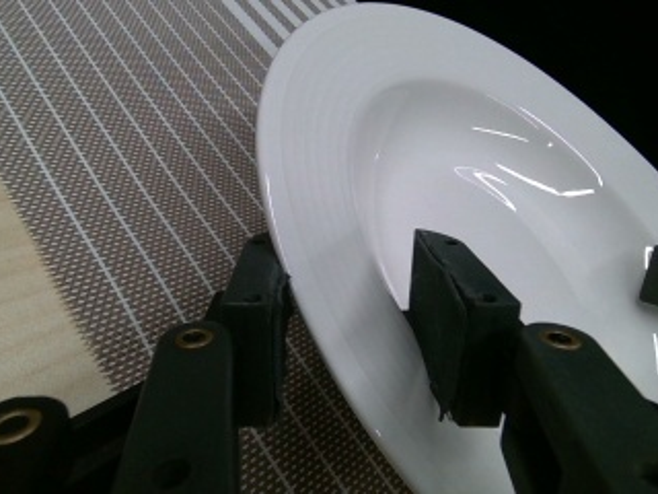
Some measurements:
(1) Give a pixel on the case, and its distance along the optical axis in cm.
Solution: I'd need a view that shows the case, and this one doesn't.
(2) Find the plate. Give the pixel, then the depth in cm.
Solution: [496, 155], 20.1 cm
